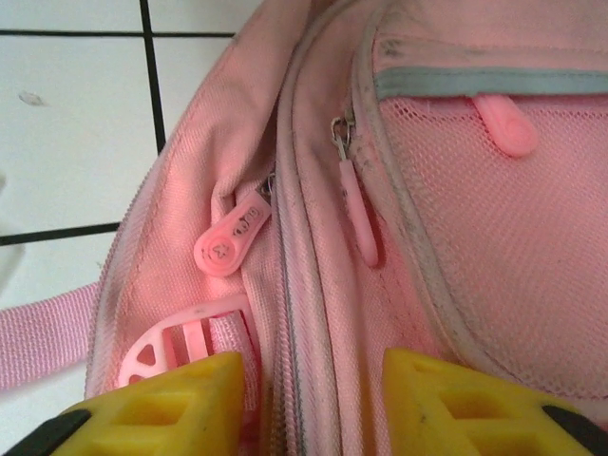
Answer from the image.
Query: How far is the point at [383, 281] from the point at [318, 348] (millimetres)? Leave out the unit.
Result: 25
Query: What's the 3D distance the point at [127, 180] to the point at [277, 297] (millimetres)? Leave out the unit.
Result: 93
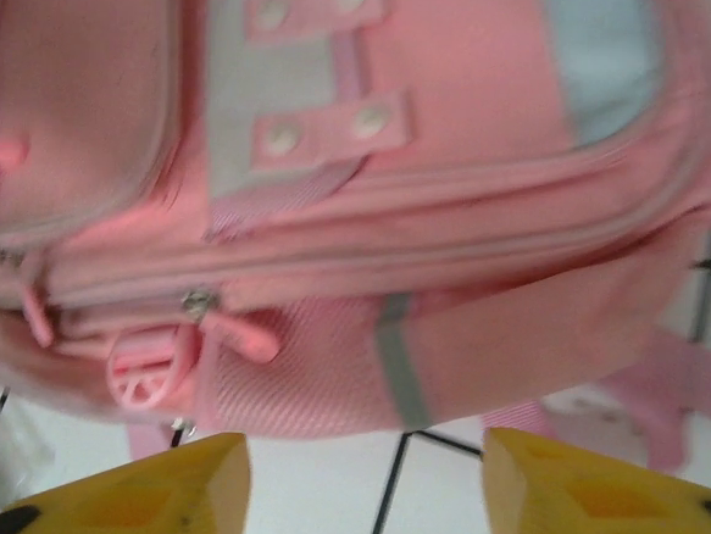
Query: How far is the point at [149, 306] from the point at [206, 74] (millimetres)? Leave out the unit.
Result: 96
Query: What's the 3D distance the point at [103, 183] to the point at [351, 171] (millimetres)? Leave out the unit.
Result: 100
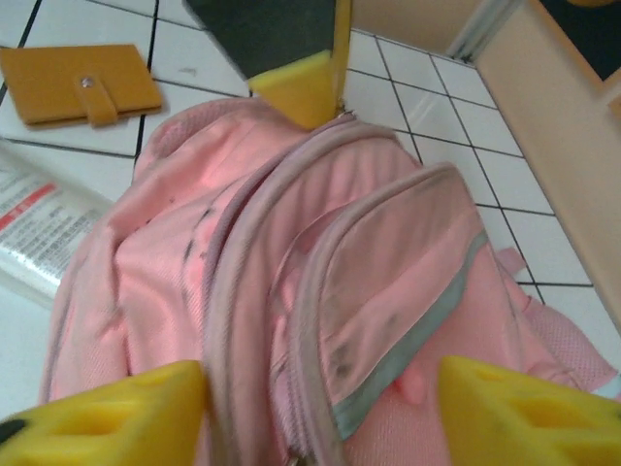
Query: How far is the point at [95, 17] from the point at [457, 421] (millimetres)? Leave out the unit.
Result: 458
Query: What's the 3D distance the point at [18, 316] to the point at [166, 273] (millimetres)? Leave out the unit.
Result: 163
